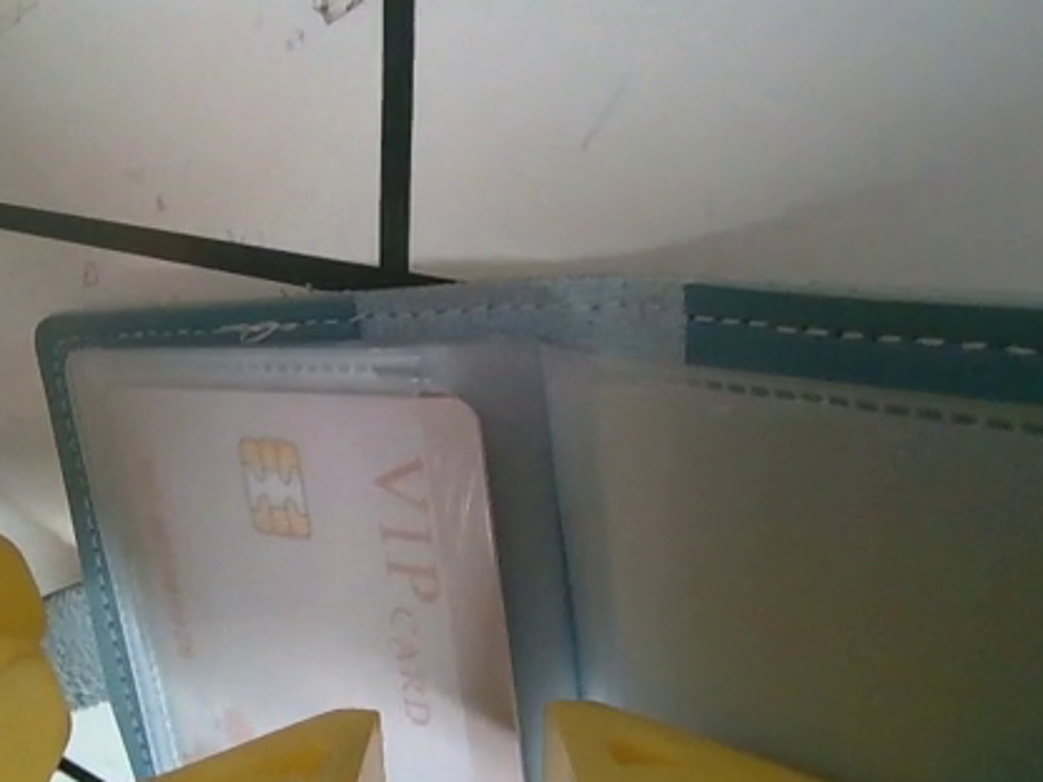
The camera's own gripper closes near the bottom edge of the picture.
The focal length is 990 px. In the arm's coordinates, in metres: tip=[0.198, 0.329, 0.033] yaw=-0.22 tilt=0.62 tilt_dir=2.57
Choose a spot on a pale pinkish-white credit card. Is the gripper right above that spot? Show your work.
Pale pinkish-white credit card: at (317, 570)
Going straight down, the gripper lands at: (515, 706)
Gap right in the picture ≈ -0.026 m
Gap up in the picture ≈ 0.008 m
Picture right, in the arm's axes = (cos(yaw), sin(yaw)) = (cos(-0.22), sin(-0.22)) = (0.976, -0.218)
Picture up, in the arm's axes = (-sin(yaw), cos(yaw)) = (0.218, 0.976)
Move = gap right × picture right + gap up × picture up = -0.026 × (0.976, -0.218) + 0.008 × (0.218, 0.976) = (-0.024, 0.013) m
Target = tip + move = (0.198, 0.329) + (-0.024, 0.013) = (0.174, 0.342) m
Distance to move = √((-0.024)² + 0.013²) = 0.027 m
Lined up (within 0.02 m)? 0.027 ≥ 0.02, so no
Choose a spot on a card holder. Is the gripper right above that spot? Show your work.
Card holder: at (911, 550)
Going straight down, the gripper lands at: (515, 706)
Gap right in the picture ≈ 0.034 m
Gap up in the picture ≈ 0.023 m
Picture right, in the arm's axes = (cos(yaw), sin(yaw)) = (cos(-0.22), sin(-0.22)) = (0.976, -0.218)
Picture up, in the arm's axes = (-sin(yaw), cos(yaw)) = (0.218, 0.976)
Move = gap right × picture right + gap up × picture up = 0.034 × (0.976, -0.218) + 0.023 × (0.218, 0.976) = (0.038, 0.015) m
Target = tip + move = (0.198, 0.329) + (0.038, 0.015) = (0.236, 0.344) m
Distance to move = √(0.038² + 0.015²) = 0.041 m
Lined up (within 0.02 m)? 0.041 ≥ 0.02, so no
